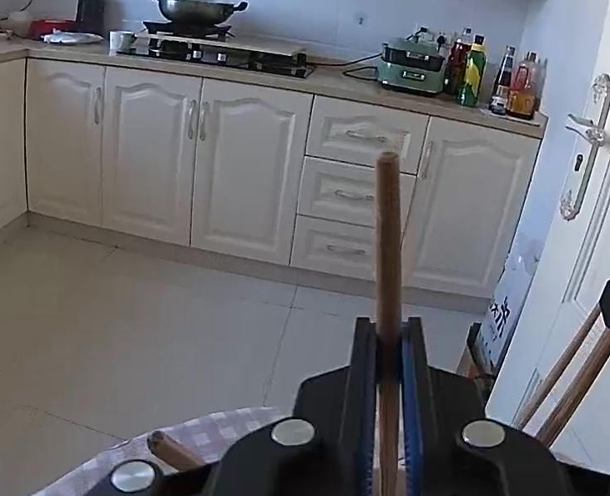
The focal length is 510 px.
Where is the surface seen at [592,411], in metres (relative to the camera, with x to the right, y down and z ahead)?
(0.413, 0.253, 0.652)

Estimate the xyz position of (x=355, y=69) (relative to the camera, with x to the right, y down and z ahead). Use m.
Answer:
(0.194, -0.729, 2.022)

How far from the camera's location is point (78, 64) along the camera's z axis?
1753 mm

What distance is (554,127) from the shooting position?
1556mm

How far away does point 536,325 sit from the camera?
2.801 ft

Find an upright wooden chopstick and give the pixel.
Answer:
[387,233]

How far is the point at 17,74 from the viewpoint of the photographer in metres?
1.749

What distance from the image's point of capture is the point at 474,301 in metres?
1.938

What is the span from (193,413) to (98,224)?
105.0 centimetres

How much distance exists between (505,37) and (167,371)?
185.2cm

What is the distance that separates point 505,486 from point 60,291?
1884 millimetres

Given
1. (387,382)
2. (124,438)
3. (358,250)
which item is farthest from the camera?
(358,250)

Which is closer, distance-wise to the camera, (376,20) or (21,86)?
(21,86)

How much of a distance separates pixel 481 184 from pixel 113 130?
138.3cm

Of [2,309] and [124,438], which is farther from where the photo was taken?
[2,309]

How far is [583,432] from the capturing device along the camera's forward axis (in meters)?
0.661

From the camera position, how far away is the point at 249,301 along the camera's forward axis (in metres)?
1.850

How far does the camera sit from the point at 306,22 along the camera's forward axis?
207.1 cm
